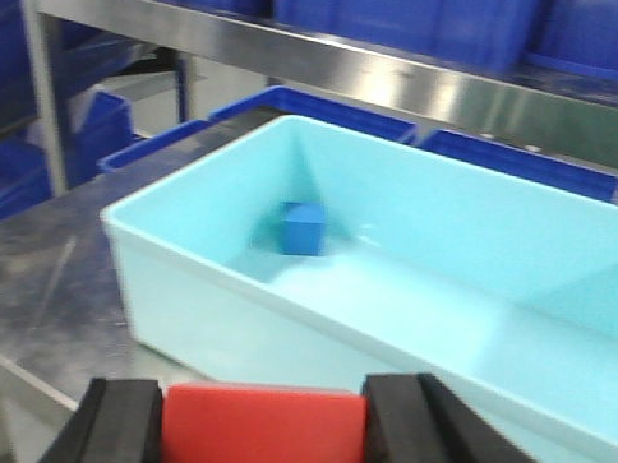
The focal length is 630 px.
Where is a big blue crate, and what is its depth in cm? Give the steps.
Position in the image: (467, 13)
Edge pixels: (276, 16), (535, 16)
Apparent span = 535 − 276 = 259 px
Actual span ≈ 31.7 cm
Distance from the camera = focal length × actual span / apparent span = 630 × 31.7 / 259 = 77.1 cm
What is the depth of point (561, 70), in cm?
75.5
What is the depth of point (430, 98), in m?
0.697
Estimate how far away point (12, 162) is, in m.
1.597
